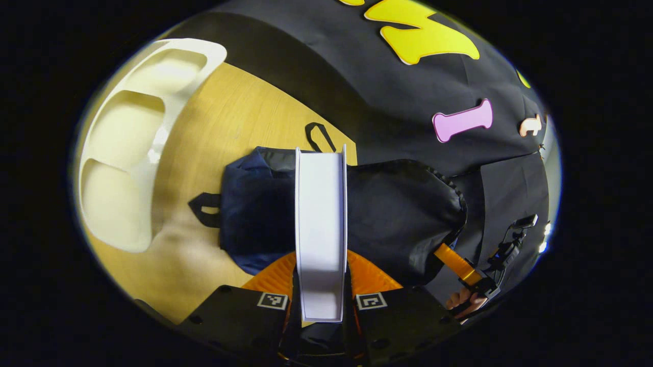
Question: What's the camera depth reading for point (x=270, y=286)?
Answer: 8 centimetres

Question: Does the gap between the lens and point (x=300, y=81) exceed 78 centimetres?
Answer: No

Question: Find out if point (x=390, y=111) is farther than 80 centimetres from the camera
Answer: No

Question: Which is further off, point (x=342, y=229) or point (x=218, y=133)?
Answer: Point (x=218, y=133)

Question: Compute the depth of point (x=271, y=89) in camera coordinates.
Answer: 35 centimetres

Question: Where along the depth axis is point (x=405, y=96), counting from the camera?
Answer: 37 centimetres

